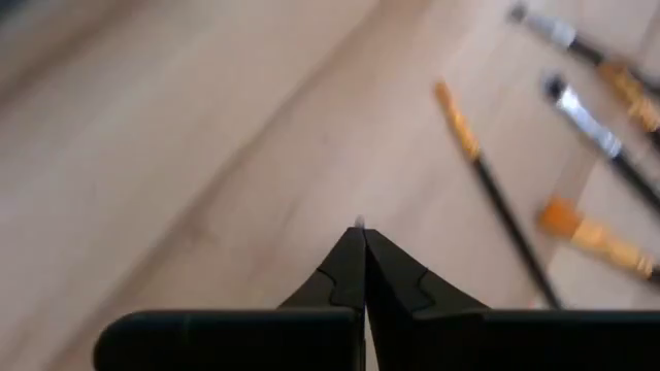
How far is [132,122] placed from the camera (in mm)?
127

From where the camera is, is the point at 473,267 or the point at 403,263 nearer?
the point at 403,263

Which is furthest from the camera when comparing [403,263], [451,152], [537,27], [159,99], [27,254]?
[537,27]

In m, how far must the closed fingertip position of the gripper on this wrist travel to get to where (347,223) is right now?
0.028

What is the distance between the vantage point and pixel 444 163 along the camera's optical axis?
15.4cm

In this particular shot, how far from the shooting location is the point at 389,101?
15.5cm

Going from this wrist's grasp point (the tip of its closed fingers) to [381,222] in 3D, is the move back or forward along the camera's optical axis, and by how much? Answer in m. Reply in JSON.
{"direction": "forward", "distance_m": 0.031}

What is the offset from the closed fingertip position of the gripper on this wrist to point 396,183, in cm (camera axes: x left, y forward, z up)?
(-1.8, 3.6, 2.1)

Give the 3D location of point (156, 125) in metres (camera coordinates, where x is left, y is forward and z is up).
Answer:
(0.069, 0.129, 0.025)

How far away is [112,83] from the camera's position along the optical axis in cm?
12.9

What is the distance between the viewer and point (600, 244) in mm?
158

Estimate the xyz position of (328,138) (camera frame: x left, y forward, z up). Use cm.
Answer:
(0.2, 14.4, 2.1)

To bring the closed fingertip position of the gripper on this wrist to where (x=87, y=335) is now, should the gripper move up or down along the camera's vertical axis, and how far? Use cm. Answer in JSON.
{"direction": "down", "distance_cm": 2.9}

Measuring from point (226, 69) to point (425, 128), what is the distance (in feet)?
0.303

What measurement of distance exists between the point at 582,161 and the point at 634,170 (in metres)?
0.030

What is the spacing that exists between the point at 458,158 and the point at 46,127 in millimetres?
167

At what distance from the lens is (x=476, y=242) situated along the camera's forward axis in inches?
5.82

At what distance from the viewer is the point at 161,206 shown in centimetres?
12.3

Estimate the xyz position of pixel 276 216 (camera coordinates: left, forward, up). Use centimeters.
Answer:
(2.2, 13.1, -1.1)

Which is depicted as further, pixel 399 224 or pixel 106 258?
pixel 399 224

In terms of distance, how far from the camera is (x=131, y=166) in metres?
0.124

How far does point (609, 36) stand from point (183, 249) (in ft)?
0.858

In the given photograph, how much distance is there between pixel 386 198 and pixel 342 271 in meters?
0.073

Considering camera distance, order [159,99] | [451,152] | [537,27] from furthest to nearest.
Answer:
[537,27] → [451,152] → [159,99]

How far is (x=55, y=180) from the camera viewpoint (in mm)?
117

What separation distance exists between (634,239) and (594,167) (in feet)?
0.134

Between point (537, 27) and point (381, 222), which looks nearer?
point (381, 222)
